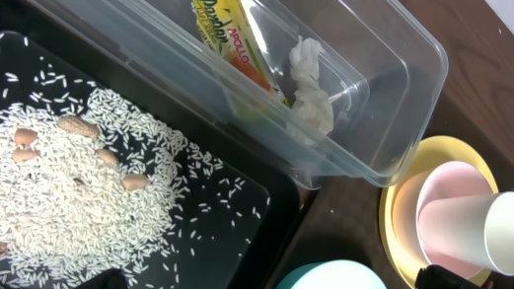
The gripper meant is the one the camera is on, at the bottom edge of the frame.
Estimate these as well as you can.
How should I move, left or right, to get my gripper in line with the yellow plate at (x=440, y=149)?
right
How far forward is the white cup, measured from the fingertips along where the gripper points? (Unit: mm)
164 millimetres
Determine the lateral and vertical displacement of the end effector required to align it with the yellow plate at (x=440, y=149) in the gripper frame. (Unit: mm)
right 195 millimetres, then down 67 millimetres
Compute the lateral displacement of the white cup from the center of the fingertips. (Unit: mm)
right 186 millimetres
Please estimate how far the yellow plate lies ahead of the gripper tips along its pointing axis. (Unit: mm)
271 millimetres
